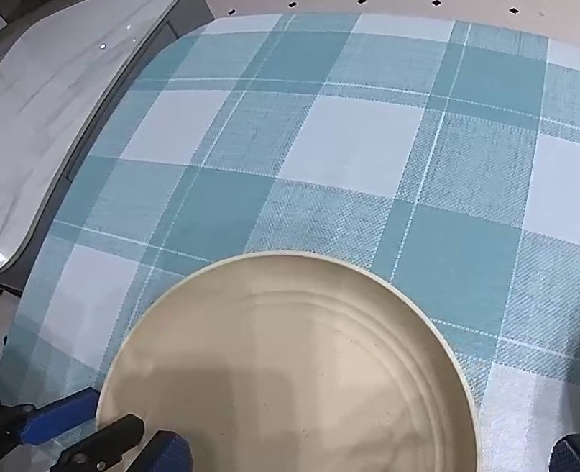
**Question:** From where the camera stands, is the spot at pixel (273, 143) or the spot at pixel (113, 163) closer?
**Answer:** the spot at pixel (273, 143)

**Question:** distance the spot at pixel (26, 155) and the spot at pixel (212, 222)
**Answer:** 476 millimetres

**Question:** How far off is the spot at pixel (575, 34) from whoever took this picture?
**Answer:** 819 millimetres

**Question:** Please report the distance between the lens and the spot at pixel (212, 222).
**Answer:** 278 millimetres

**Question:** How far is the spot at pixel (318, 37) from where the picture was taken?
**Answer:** 334 millimetres

